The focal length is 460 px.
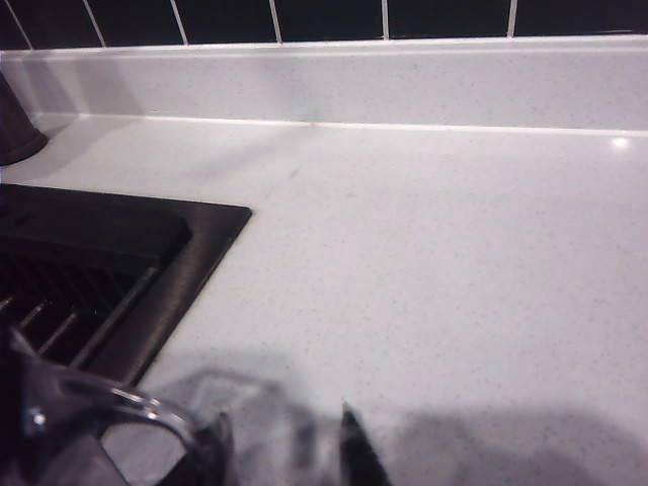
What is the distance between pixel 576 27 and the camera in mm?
265

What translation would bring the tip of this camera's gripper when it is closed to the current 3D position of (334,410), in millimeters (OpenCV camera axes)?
(11, 26, 77)

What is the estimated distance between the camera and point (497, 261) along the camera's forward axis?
8.68 inches

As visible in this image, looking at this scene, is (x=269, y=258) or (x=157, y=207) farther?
(x=157, y=207)

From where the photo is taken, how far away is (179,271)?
0.235 meters

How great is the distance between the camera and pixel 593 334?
0.603 ft

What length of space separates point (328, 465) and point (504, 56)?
246 millimetres

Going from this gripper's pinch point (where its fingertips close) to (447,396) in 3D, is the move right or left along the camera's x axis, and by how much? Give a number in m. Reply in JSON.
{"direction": "right", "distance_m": 0.052}

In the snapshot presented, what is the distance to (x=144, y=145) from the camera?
358 mm

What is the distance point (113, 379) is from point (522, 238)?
0.198 meters

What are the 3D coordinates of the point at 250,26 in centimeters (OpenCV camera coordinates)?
(-5.6, -15.1, 32.6)

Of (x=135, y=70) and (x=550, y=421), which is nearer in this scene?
(x=550, y=421)

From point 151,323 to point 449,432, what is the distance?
0.446ft

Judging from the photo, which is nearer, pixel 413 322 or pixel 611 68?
pixel 413 322

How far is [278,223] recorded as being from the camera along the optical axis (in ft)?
0.868

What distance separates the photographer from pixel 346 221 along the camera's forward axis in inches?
10.18

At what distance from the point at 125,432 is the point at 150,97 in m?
0.285

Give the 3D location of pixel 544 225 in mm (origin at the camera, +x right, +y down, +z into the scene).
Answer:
(109, -8, 235)

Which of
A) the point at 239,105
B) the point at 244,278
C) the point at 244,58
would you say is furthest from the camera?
the point at 239,105

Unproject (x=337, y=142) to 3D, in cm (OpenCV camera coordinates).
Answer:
(0.5, -7.0, 32.6)

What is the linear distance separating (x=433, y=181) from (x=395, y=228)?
4.9 cm

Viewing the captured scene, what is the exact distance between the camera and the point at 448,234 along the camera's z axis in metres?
0.240

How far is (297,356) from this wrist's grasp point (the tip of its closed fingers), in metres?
0.098

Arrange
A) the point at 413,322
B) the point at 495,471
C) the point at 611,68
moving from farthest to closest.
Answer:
the point at 611,68
the point at 413,322
the point at 495,471

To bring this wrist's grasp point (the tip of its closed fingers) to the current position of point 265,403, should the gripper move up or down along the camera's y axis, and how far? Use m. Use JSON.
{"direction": "down", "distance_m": 0.026}

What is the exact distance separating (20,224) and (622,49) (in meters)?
0.367

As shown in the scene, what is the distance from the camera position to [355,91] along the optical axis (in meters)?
0.321
